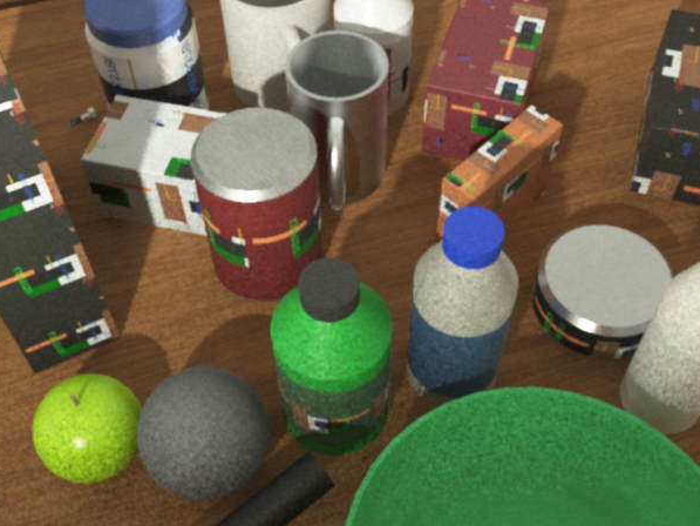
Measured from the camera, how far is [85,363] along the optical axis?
0.566 meters

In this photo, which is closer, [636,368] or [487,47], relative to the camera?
[636,368]

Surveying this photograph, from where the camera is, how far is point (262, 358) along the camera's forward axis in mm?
567

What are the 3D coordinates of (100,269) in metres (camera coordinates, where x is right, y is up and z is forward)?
(-0.169, -0.004, 0.609)

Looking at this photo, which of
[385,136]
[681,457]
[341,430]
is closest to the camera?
[681,457]

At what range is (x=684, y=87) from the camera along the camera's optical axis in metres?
0.613

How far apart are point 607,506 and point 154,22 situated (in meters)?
0.411

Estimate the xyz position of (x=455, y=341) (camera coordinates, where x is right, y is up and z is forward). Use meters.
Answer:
(0.056, -0.042, 0.482)

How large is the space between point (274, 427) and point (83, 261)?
148mm

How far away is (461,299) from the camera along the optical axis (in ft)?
1.511

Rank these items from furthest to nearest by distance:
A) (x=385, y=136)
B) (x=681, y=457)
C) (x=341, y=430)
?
(x=385, y=136)
(x=341, y=430)
(x=681, y=457)

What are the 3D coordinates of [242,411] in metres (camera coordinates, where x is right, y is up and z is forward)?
(-0.057, -0.078, 0.476)

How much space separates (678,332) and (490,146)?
0.179m

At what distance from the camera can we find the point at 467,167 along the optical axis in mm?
569

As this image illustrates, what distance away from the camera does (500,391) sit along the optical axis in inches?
19.12

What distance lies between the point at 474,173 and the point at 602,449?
0.602 feet

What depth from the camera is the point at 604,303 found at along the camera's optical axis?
54.7 cm

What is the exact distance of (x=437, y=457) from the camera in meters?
0.494

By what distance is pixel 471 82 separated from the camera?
0.615 metres

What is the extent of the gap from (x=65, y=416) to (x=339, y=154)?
22.3cm

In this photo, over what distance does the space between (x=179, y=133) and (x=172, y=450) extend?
0.756 feet

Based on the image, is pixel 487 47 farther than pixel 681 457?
Yes

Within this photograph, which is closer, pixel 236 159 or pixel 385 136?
pixel 236 159
